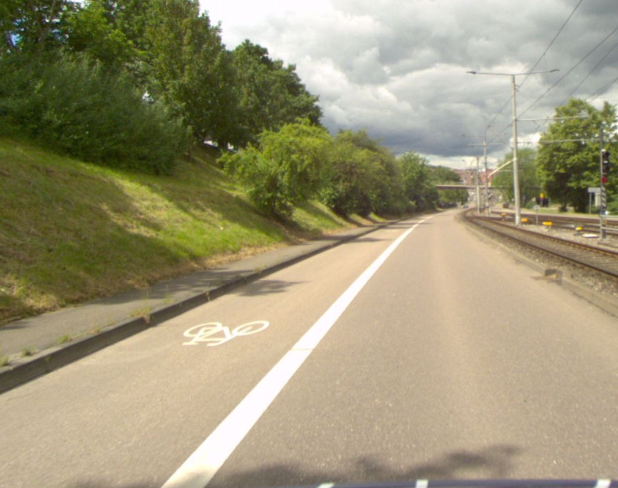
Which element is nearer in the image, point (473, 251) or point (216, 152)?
point (473, 251)

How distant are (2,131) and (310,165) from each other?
11.4 meters

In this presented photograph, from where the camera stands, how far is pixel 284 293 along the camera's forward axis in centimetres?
1115

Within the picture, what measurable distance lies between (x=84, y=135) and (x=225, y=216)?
5.09 meters

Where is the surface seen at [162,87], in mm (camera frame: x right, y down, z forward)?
(-7817, -8971, 32661)

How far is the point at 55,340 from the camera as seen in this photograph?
24.7 feet

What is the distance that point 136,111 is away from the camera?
22967 millimetres

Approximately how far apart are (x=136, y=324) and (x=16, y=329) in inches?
60.8

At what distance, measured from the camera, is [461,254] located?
17.2 metres

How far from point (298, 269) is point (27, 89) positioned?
12.5 m

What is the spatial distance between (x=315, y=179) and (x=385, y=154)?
25.6 metres

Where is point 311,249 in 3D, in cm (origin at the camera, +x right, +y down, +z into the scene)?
(36, 17, 2050)

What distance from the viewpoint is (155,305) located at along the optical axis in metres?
9.60

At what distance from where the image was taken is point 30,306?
28.9 ft

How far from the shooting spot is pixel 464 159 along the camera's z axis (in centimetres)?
6892

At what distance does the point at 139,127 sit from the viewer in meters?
20.7

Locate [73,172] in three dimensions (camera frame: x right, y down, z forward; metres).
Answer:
(-5.70, -1.87, 15.26)

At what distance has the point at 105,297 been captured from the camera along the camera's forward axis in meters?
10.3

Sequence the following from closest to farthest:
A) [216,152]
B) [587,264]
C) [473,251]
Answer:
[587,264] < [473,251] < [216,152]

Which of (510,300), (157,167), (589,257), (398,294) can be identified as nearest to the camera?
(510,300)

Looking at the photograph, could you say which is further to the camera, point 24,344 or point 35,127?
point 35,127

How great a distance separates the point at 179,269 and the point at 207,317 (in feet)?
14.0

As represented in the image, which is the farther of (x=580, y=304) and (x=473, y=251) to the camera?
(x=473, y=251)
